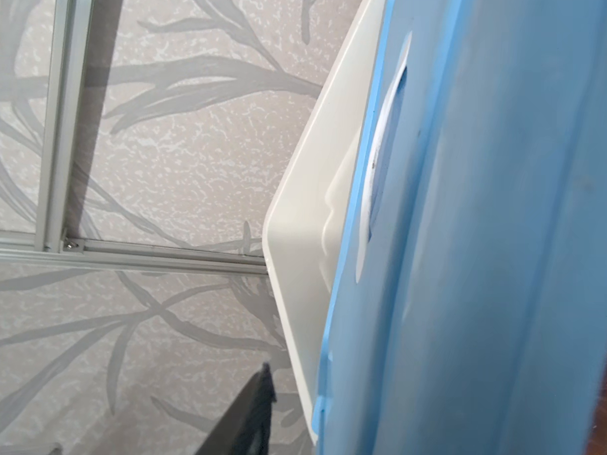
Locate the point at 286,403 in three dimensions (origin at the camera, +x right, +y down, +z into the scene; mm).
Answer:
(-23, 291, 629)

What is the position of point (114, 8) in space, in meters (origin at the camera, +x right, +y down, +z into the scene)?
(-0.221, -0.244, 0.414)

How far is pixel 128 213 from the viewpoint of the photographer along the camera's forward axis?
623 mm

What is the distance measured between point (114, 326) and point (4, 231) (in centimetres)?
21.4

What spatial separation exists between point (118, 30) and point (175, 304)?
43.0 centimetres

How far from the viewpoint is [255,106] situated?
21.10 inches

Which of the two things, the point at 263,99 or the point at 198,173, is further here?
the point at 198,173

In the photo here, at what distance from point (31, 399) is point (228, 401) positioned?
25.5 centimetres

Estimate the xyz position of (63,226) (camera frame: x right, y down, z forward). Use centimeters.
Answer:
(-37.2, -0.5, 58.8)

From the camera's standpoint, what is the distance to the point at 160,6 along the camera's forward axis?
0.420m

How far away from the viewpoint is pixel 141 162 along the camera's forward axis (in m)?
0.563

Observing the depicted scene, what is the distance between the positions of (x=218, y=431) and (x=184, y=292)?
0.649 metres

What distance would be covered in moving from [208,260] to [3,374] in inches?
12.37

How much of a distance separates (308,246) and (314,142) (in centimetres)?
11.3

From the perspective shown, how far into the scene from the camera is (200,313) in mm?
675

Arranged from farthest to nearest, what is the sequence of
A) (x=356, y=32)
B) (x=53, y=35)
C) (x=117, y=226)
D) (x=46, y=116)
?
1. (x=117, y=226)
2. (x=46, y=116)
3. (x=53, y=35)
4. (x=356, y=32)

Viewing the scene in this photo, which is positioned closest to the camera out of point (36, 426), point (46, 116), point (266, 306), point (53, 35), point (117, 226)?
point (53, 35)

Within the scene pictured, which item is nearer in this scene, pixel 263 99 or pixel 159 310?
pixel 263 99

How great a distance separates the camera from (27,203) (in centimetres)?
56.8

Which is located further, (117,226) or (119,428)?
(117,226)

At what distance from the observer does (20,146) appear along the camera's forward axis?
0.506 m

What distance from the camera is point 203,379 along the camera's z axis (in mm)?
603

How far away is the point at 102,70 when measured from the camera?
459 millimetres
